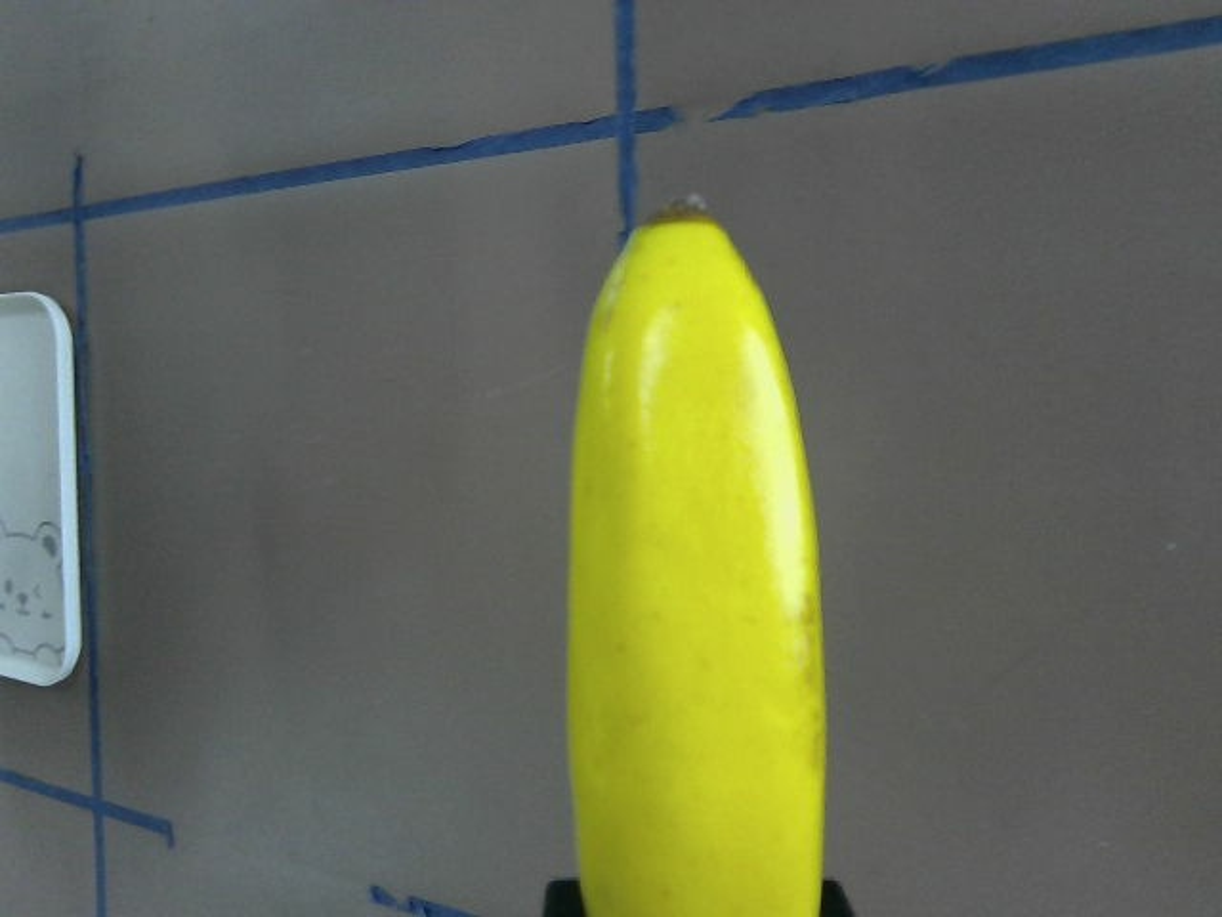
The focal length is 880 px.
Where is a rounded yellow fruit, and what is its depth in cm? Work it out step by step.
Position in the image: (697, 721)
Edge pixels: (571, 562), (816, 562)
Span in the image = 816 − 571 = 245 px
Physical span ≈ 3.4 cm
Depth = focal length × physical span / span in the image = 880 × 3.4 / 245 = 12.2 cm
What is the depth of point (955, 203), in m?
0.342
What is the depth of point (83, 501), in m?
0.591
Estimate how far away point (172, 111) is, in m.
0.536
